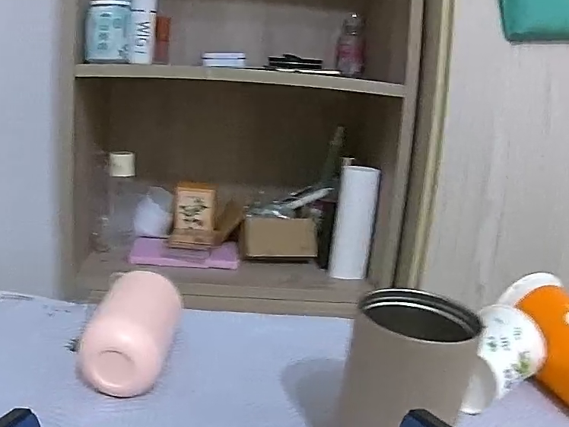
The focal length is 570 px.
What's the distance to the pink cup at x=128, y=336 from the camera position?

36.6cm.

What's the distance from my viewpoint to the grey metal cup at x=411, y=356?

27.4cm.

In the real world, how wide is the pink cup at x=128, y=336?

5.6cm.

